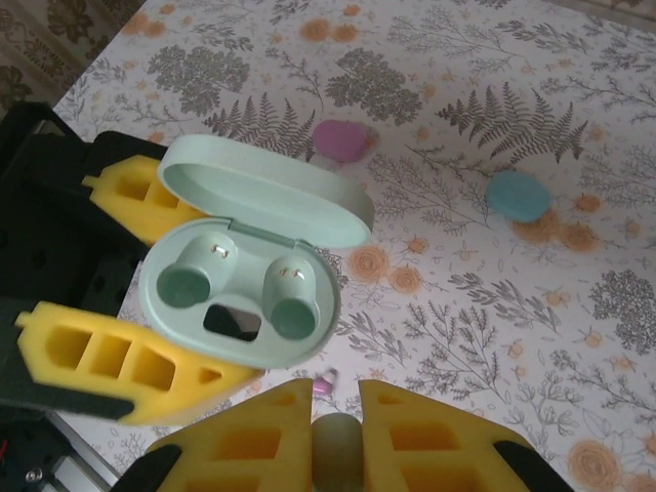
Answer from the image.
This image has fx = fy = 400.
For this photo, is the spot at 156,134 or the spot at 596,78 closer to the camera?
spot at 596,78
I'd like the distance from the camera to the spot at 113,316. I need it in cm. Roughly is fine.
17
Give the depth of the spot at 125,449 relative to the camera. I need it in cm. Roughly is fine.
40
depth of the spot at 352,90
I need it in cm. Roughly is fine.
49
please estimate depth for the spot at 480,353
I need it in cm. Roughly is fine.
37
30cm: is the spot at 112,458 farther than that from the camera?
yes
